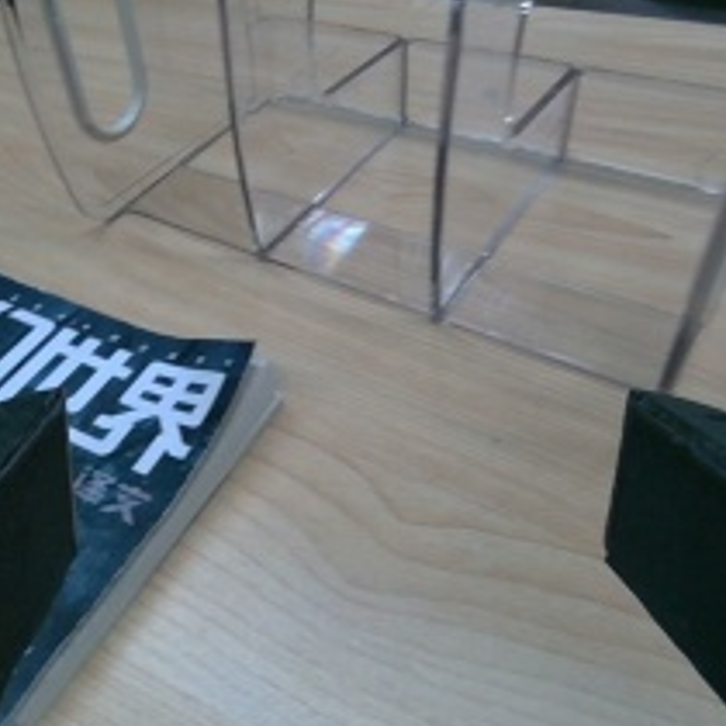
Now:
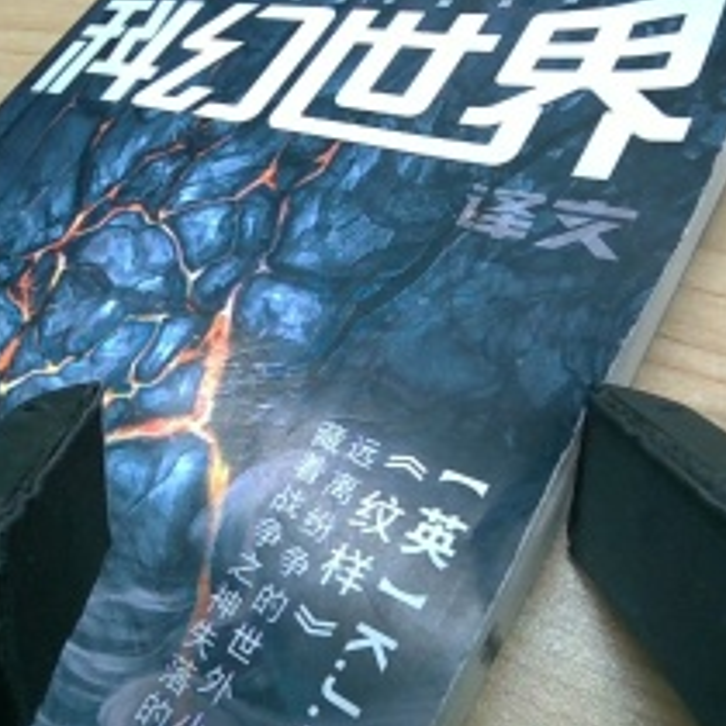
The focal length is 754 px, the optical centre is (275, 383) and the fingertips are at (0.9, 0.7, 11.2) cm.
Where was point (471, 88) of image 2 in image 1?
[107, 402]
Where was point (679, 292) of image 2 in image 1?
[175, 546]
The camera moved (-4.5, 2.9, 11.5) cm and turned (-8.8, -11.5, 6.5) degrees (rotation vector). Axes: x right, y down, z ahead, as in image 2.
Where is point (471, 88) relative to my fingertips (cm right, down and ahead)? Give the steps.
Same point in image 1: (107, 402)
Lens distortion: small
With the camera's turn undone = (107, 402) rotated by (8.8, 11.5, -6.5) degrees = (257, 297)
Shift in x = 257 - 471 = -214 px
Pixels from centre = 257 - 275 = -18 px
Depth = (focal length * move right - pixels from centre * move ahead) / shift = (754 * (-4.5) - (-18) * 11.5) / (-214) = (-3393 - (-207)) / (-214) = -3186 / (-214) = 14.9 cm
Right of the camera = (x - centre x) * depth / focal length = (471 - 275) * 14.9 / 754 = 3.9 cm
Down from the camera = (y - centre y) * depth / focal length = (88 - 383) * 14.9 / 754 = -5.8 cm
Offset = (right, down, depth) - fingertips = (3.9, -5.8, 14.9) - (0.9, 0.7, 11.2) = (3.0, -6.5, 3.7) cm
Between the fingers? no
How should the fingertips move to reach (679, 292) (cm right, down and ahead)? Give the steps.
Same point in image 1: (175, 546)
Lens distortion: small
With the camera's turn undone = (175, 546) rotated by (8.8, 11.5, -6.5) degrees = (340, 429)
Shift in x = 340 - 679 = -339 px
Pixels from centre = 340 - 275 = 65 px
Depth = (focal length * move right - pixels from centre * move ahead) / shift = (754 * (-4.5) - 65 * 11.5) / (-339) = (-3393 - 747.5) / (-339) = -4140.5 / (-339) = 12.2 cm
Right of the camera = (x - centre x) * depth / focal length = (679 - 275) * 12.2 / 754 = 6.5 cm
Down from the camera = (y - centre y) * depth / focal length = (292 - 383) * 12.2 / 754 = -1.5 cm
Offset = (right, down, depth) - fingertips = (6.5, -1.5, 12.2) - (0.9, 0.7, 11.2) = (5.6, -2.2, 1.0) cm
Between the fingers? no
